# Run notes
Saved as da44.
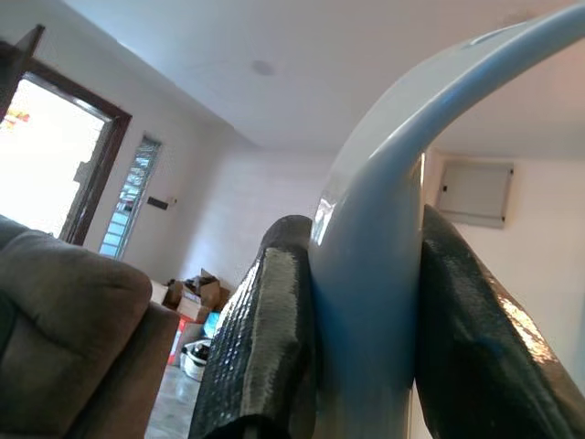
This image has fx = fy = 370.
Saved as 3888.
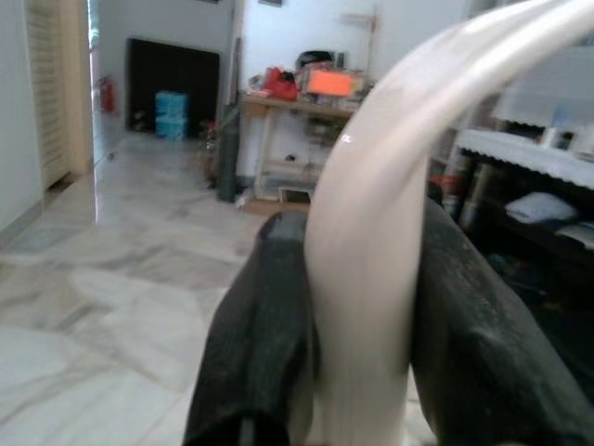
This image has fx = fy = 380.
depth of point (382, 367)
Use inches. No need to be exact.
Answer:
Looks like 3 inches.
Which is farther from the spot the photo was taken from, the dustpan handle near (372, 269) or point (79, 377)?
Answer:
That's point (79, 377).
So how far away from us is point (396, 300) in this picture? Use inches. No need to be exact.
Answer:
3 inches or so.
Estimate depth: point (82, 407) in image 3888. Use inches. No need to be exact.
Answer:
It's 36 inches away.
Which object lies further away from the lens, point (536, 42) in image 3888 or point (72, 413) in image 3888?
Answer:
My answer is point (72, 413) in image 3888.
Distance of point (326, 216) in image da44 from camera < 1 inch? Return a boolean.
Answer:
False
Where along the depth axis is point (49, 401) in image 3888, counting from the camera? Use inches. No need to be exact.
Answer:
It's about 36 inches away.
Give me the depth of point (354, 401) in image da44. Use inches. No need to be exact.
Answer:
Depth: 3 inches.
